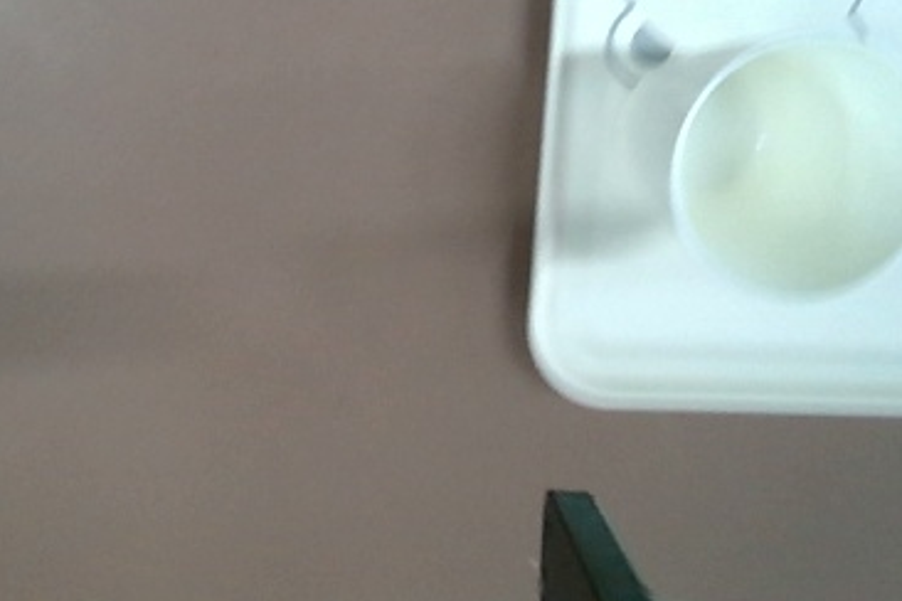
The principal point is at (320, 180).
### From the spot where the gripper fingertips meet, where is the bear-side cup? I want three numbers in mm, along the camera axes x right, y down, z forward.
(189, -66, 184)

